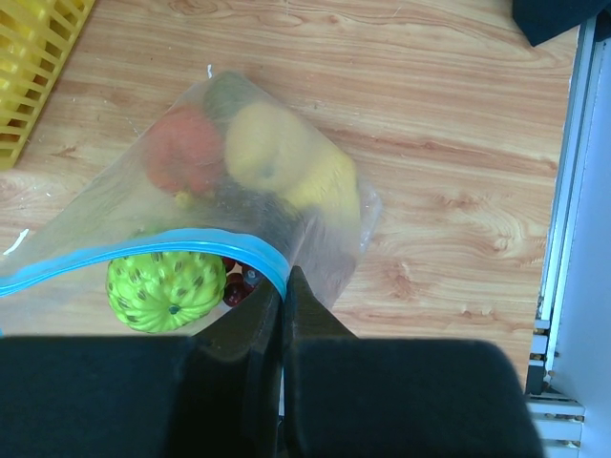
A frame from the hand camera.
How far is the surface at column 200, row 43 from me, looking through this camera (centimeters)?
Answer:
It's roughly 36.4 centimeters from the lens.
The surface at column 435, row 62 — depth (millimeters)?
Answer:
Maybe 382 millimeters.
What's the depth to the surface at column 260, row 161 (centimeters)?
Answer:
32.7 centimeters, roughly.
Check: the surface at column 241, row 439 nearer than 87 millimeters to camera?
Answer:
Yes
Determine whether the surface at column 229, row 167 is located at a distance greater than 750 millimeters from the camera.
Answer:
No
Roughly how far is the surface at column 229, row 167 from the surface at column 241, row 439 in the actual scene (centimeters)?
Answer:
About 27.3 centimeters apart.
